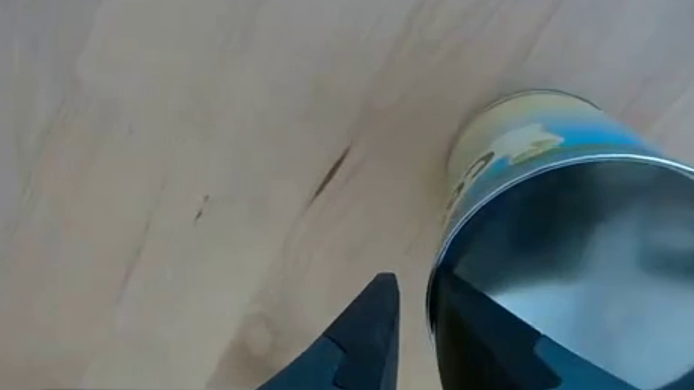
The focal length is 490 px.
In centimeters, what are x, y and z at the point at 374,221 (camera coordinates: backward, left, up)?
(-19.6, -1.1, -1.1)

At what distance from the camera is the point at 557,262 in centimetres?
11.3

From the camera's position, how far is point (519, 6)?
177mm

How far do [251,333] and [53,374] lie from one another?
0.084 metres

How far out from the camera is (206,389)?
0.212m

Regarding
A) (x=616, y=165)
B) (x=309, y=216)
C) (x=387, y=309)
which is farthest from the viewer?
(x=309, y=216)

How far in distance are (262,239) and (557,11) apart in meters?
0.141

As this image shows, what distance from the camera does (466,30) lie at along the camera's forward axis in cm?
17.8

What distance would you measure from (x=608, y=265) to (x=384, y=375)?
0.075m

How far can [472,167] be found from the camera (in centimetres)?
14.0

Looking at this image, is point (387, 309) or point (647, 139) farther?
point (647, 139)

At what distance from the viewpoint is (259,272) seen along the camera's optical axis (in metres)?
0.199

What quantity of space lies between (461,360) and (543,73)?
14.0 cm

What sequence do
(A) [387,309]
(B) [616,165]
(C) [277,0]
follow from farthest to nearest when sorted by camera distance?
(C) [277,0], (B) [616,165], (A) [387,309]

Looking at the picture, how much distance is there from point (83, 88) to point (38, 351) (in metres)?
0.110

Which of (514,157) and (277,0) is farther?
(277,0)

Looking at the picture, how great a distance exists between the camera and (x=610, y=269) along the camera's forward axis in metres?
0.112

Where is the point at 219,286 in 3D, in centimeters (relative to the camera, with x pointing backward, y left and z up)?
(-20.0, 5.1, -3.7)

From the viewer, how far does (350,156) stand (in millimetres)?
188

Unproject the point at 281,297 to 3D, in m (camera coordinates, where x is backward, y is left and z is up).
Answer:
(-0.203, 0.027, -0.042)

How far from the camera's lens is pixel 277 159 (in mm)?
187

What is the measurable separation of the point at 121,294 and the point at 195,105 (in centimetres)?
8.3

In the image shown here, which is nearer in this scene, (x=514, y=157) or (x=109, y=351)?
(x=514, y=157)
